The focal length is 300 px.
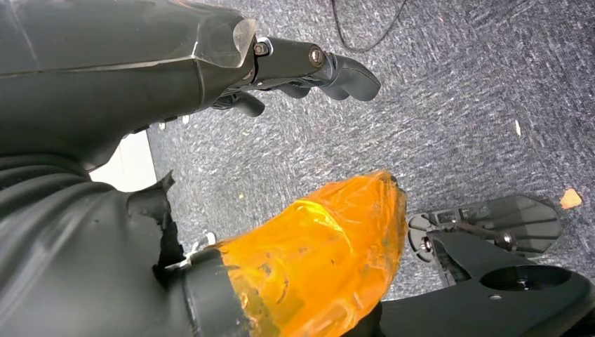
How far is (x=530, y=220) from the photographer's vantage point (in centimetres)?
48.3

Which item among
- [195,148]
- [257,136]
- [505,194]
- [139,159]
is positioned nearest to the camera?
[505,194]

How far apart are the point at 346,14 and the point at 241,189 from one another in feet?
2.035

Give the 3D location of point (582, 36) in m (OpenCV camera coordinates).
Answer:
(0.418, -0.190, 0.442)

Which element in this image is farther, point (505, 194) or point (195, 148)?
point (195, 148)

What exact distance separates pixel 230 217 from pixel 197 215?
23.1 centimetres

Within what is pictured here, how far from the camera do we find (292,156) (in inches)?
33.53

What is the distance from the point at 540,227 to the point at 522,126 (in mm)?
166

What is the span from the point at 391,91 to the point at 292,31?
34.0 centimetres

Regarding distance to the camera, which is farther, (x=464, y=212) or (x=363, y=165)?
(x=363, y=165)

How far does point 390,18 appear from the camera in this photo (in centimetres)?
63.1

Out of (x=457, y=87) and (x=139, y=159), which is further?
(x=139, y=159)

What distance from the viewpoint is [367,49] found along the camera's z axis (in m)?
0.673

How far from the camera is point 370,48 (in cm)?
66.7

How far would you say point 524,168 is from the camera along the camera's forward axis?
50.0cm

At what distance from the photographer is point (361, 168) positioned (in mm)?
706

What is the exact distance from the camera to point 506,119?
511 millimetres

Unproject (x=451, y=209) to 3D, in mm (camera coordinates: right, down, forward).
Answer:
(285, 81, 559)

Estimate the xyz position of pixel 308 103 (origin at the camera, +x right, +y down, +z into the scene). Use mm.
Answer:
(27, -165, 799)

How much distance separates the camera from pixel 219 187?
43.65 inches

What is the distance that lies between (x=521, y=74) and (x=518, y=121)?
0.077m

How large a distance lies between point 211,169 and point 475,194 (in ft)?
2.874

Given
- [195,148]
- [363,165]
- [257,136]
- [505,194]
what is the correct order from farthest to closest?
[195,148] > [257,136] > [363,165] > [505,194]
